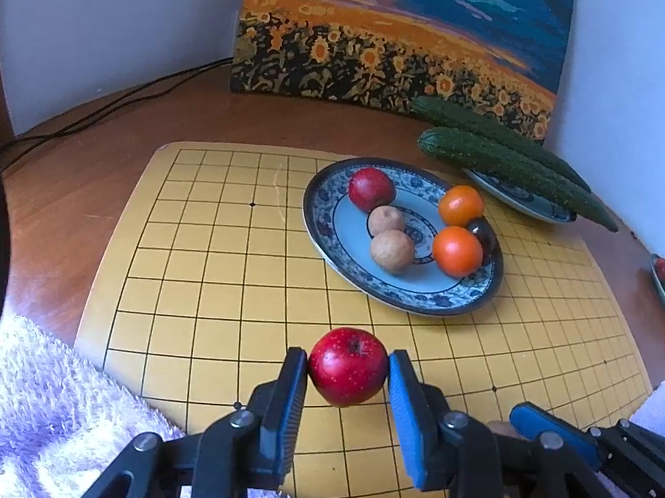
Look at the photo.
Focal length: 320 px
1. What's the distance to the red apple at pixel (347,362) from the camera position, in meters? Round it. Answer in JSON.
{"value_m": 0.11}
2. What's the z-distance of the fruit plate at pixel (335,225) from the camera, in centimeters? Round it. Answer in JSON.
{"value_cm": 21}
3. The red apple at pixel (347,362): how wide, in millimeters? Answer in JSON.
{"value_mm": 29}
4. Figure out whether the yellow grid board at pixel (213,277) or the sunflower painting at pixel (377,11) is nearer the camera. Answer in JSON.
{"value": "yellow grid board"}
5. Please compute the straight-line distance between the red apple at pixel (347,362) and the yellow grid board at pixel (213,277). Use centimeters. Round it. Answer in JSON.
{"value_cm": 10}
